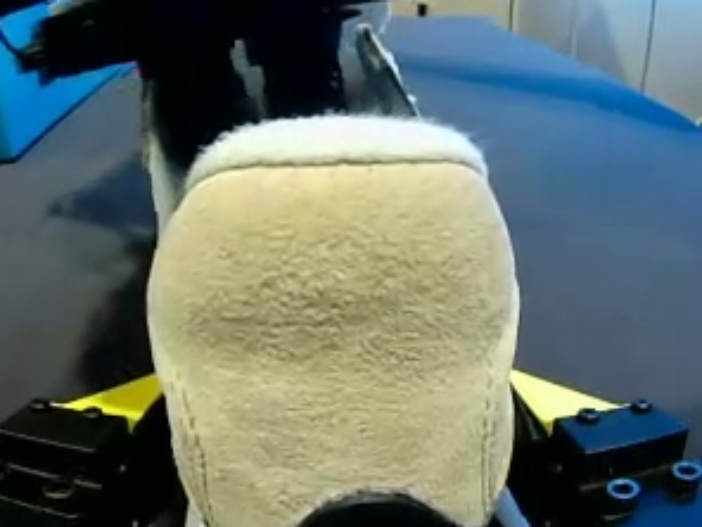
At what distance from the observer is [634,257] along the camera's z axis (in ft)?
0.768

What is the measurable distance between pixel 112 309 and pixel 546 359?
18.4 centimetres

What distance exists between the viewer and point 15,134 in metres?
0.350

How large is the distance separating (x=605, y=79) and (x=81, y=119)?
60.0 cm

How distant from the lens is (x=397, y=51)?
64.2cm

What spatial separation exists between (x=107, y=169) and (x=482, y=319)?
340 mm

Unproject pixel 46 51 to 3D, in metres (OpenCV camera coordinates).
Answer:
(-0.082, -0.054, 0.107)

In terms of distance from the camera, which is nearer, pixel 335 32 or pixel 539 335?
pixel 335 32

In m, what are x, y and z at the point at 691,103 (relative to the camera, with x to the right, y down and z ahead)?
(1.861, -0.789, 2.164)

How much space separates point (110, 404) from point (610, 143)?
0.396 metres

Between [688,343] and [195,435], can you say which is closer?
[195,435]

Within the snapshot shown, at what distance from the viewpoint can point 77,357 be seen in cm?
18.3

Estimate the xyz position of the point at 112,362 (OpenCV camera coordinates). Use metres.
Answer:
(-0.094, 0.042, 0.183)

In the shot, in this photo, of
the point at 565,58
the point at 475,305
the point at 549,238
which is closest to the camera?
the point at 475,305

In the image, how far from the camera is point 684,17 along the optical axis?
1.887 meters

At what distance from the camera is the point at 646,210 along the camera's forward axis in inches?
10.75

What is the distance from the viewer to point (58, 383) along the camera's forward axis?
0.170 metres

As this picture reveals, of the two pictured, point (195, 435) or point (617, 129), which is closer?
point (195, 435)

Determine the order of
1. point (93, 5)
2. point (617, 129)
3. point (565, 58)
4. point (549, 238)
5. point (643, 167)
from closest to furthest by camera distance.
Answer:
1. point (93, 5)
2. point (549, 238)
3. point (643, 167)
4. point (617, 129)
5. point (565, 58)

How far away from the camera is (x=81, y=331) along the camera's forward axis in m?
0.195

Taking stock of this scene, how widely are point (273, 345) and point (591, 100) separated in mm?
503

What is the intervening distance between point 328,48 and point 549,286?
0.155 metres

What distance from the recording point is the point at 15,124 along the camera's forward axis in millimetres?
348
